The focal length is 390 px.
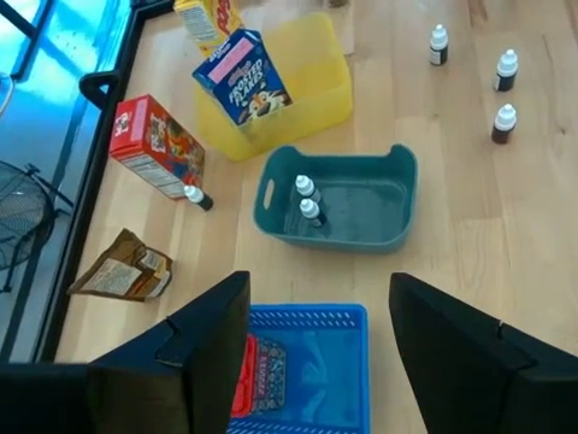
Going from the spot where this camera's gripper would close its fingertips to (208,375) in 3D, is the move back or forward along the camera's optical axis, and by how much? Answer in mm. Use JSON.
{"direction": "back", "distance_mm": 42}

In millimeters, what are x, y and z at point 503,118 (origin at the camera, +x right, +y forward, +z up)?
(203, 370, 93)

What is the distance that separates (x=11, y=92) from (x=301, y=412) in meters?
2.965

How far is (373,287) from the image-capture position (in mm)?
386

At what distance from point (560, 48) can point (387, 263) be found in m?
0.297

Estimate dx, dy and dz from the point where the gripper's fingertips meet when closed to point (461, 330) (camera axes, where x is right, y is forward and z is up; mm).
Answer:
(23, -39, -1)

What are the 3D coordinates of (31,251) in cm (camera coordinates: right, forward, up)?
(-113.7, 168.8, -15.2)

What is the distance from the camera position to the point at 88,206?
55.7 centimetres

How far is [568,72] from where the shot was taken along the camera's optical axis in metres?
0.404

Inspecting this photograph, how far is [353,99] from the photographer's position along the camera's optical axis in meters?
0.483

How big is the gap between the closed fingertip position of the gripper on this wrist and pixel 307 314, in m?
0.248

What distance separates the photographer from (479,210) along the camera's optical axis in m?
0.381

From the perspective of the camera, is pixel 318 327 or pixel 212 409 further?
pixel 318 327

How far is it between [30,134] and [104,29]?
0.806 m

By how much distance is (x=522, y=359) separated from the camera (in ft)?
0.198

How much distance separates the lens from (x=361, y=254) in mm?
403

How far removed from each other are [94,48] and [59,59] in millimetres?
292

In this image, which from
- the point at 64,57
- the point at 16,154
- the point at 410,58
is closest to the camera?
the point at 410,58

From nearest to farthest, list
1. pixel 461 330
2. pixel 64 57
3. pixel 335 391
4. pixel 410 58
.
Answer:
pixel 461 330
pixel 335 391
pixel 410 58
pixel 64 57

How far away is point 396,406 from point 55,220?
75.70 inches

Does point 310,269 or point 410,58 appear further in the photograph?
point 410,58

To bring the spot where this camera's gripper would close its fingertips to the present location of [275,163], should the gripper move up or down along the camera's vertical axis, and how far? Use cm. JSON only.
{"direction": "up", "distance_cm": 7.7}

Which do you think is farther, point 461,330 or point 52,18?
point 52,18

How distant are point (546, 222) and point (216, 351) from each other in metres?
0.378

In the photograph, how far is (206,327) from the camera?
0.231 feet

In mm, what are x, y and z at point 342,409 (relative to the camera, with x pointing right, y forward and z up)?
(48, 348, -173)

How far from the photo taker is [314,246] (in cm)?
40.2
